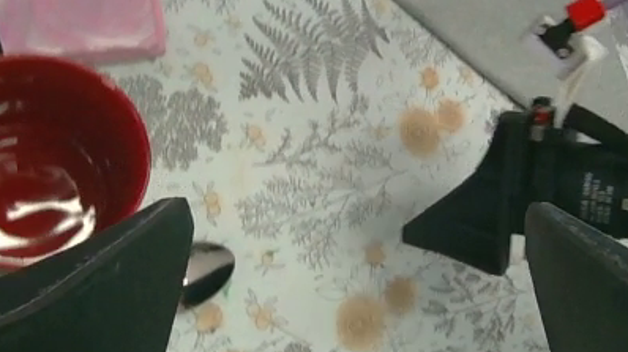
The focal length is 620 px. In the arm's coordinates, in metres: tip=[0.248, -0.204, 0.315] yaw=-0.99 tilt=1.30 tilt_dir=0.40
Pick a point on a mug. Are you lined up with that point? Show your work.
Mug: at (24, 152)
Going straight down, the gripper lands at: (110, 314)
Gap right in the image: about -0.066 m
Gap up in the image: about 0.087 m
Image right, in the arm's axes = (cos(yaw), sin(yaw)) = (cos(-0.99), sin(-0.99)) = (0.549, -0.836)
Image up, in the arm's axes = (-sin(yaw), cos(yaw)) = (0.836, 0.549)
Move = gap right * image right + gap up * image up = -0.066 * (0.549, -0.836) + 0.087 * (0.836, 0.549) = (0.036, 0.103) m
Goal = tip + move = (0.248, -0.204) + (0.036, 0.103) = (0.284, -0.101) m
Distance to move = sqrt(0.036^2 + 0.103^2) = 0.109 m
Lined up (within 0.02 m)? 0.109 >= 0.02, so no
